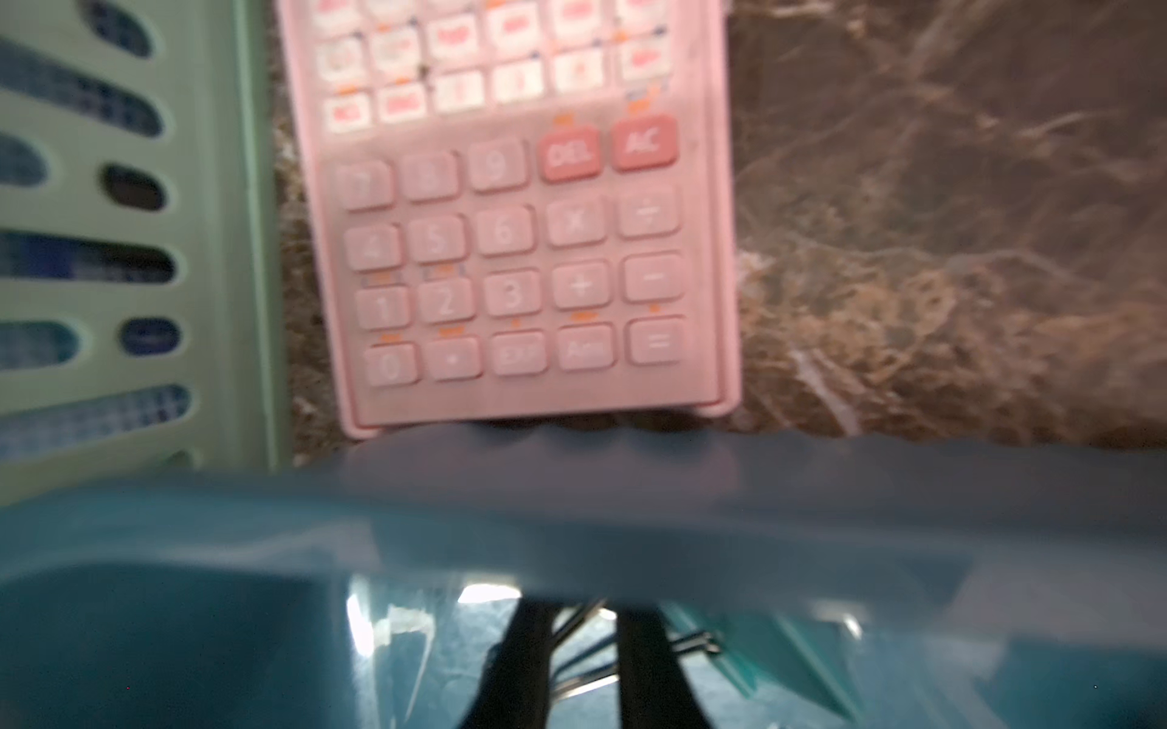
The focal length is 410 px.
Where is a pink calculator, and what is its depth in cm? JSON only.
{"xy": [512, 132], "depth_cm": 7.4}
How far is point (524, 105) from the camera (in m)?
0.07
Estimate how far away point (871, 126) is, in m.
0.08
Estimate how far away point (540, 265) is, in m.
0.08
